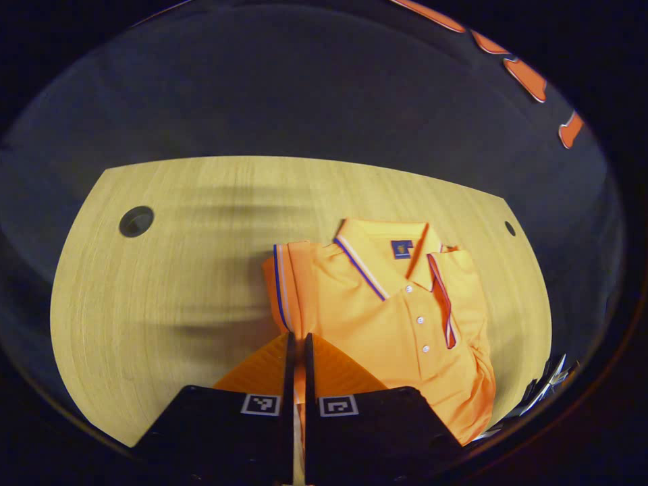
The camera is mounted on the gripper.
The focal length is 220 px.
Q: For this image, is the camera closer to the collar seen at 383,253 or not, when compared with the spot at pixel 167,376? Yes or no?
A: no
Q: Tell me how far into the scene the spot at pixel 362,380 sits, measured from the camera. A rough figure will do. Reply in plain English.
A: Somewhere near 8 cm.
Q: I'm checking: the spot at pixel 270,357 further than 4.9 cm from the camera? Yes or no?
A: yes
